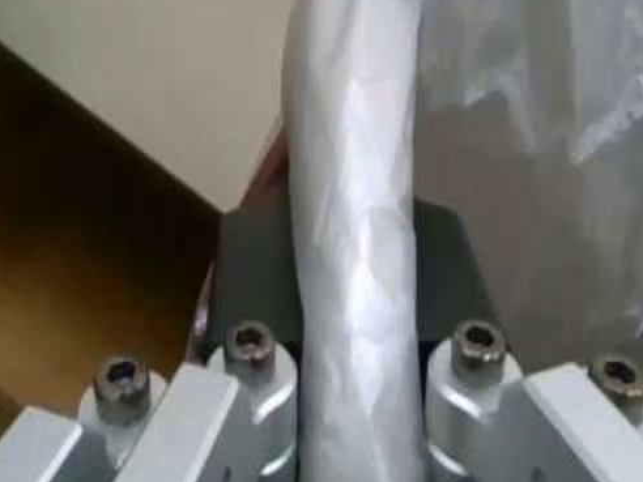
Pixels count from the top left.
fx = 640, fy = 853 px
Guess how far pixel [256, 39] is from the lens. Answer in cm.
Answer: It's 33.2 centimeters away.
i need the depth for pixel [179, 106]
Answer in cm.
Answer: Its depth is about 35.7 centimeters.
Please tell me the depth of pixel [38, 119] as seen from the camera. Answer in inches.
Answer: 26.2 inches from the camera.
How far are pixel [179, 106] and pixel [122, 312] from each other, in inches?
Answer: ~10.8 inches
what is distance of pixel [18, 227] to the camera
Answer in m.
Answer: I'd estimate 0.571 meters.
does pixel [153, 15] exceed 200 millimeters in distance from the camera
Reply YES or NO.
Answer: YES
